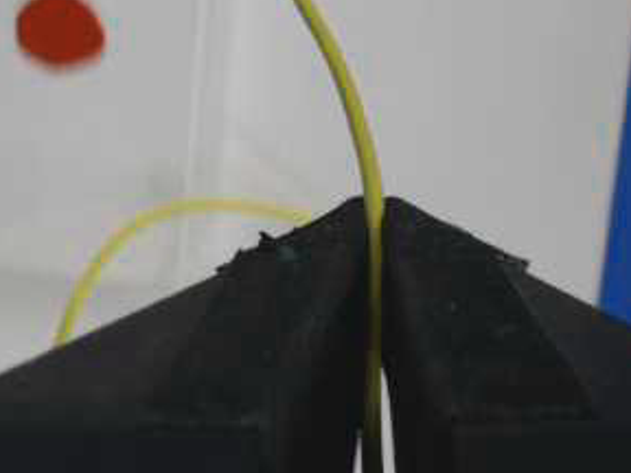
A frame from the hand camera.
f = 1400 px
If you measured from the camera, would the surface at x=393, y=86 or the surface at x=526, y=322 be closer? the surface at x=526, y=322
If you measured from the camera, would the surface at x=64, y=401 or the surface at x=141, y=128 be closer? the surface at x=64, y=401
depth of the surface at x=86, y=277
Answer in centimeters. 28.1 cm
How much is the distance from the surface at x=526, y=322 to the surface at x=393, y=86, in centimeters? 19.6 cm
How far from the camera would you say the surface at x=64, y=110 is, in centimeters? 27.3 cm
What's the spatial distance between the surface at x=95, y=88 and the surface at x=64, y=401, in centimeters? 19.7 cm
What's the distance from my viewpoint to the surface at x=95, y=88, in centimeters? 27.2 cm
